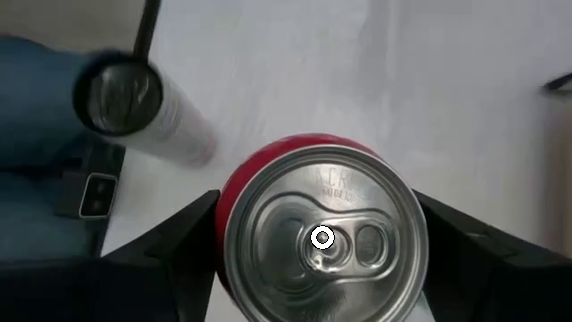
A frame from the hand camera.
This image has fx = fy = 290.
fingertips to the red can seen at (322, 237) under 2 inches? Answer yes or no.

Yes.

